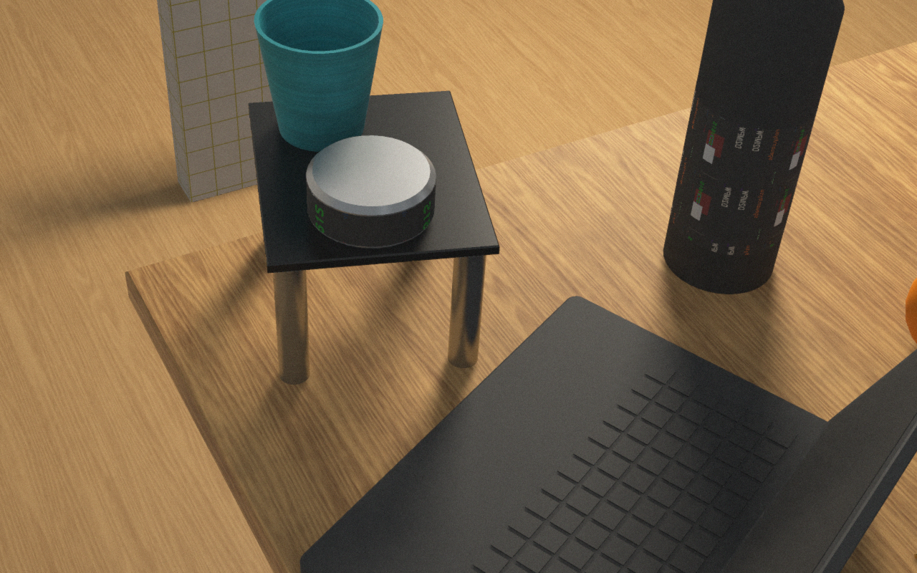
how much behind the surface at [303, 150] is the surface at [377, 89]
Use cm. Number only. 167.2
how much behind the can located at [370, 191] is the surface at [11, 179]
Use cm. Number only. 149.1
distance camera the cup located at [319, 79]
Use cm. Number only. 88.2
